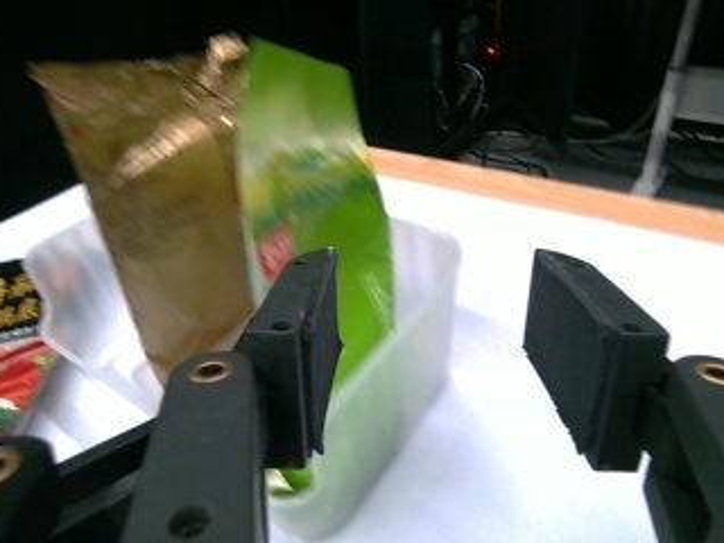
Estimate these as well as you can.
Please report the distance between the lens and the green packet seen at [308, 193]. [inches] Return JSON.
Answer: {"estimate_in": 8.2}
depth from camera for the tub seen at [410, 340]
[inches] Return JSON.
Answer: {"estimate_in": 8.5}
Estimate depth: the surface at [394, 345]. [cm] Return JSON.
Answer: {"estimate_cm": 20.1}
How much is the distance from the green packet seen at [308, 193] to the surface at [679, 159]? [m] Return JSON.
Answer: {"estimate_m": 1.936}
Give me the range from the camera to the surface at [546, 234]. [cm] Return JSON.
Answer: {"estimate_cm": 38.5}
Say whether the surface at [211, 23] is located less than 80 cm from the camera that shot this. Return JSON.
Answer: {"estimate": false}
